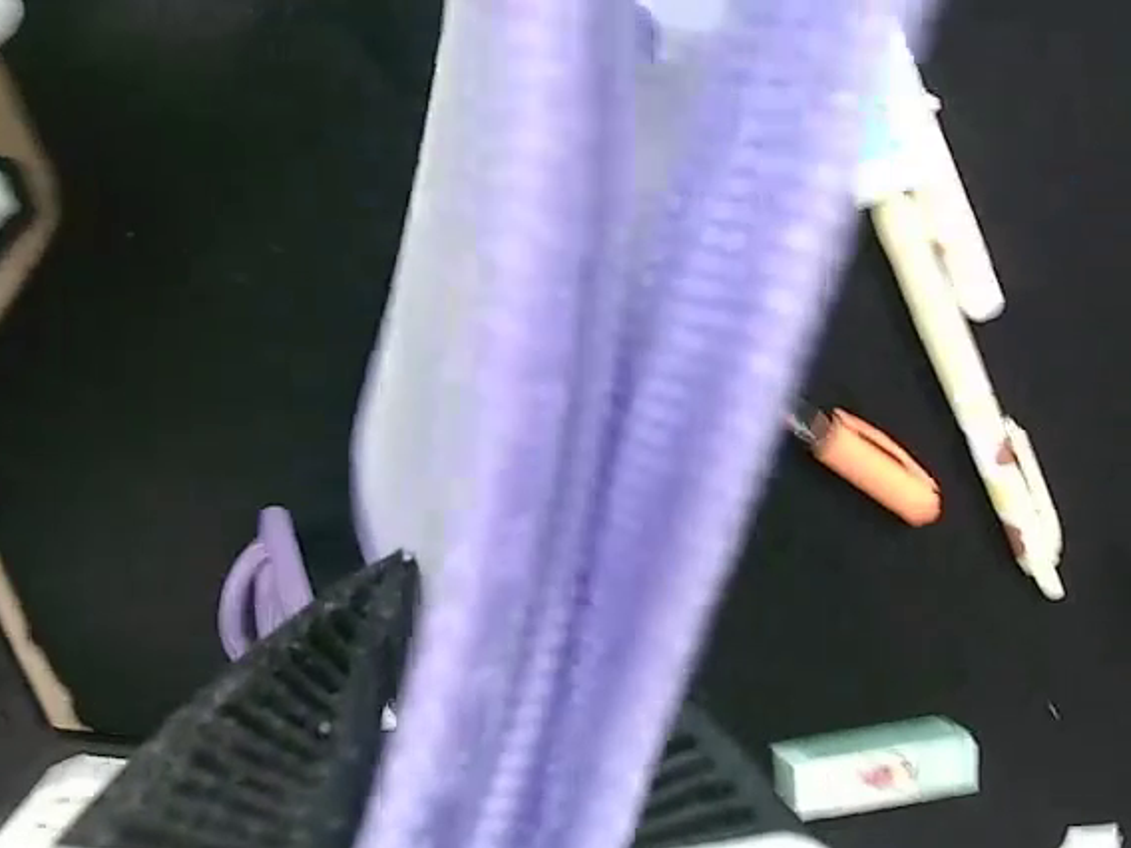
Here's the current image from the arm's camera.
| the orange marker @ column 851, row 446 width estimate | 1.8 cm. |
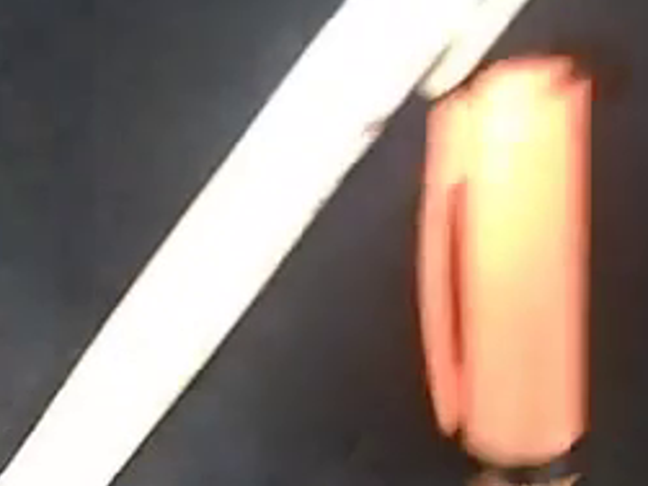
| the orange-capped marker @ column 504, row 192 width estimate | 1.8 cm. |
